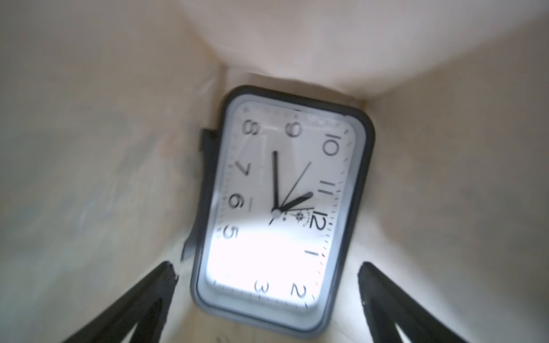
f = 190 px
**If I'm looking through this camera, how far away is the point at (164,288), in millimetres? Reply in plain English.**
The point at (164,288) sits 88 millimeters from the camera.

**I want to know how far the point at (136,312) is from the camera. [millimetres] Reply in plain English.**
Measured from the camera, the point at (136,312) is 70 millimeters away.

**how far the point at (361,288) from the point at (110,301)
[millimetres] Reply in plain English.**
The segment joining the point at (361,288) and the point at (110,301) has a length of 147 millimeters.

**The point at (361,288) is how far from the camera, in millimetres? Reply in plain English.**
The image puts the point at (361,288) at a depth of 94 millimeters.

**Depth estimate for the point at (110,301), please. [millimetres] Reply in plain English.**
The depth of the point at (110,301) is 118 millimeters.

**How far off is the point at (136,312) from the point at (179,283), in millimetres? Reply in plain English.**
The distance from the point at (179,283) to the point at (136,312) is 123 millimeters.

**Estimate how far from the lens the point at (363,257) is. [millimetres] Reply in plain English.**
The estimated depth of the point at (363,257) from the camera is 158 millimeters.

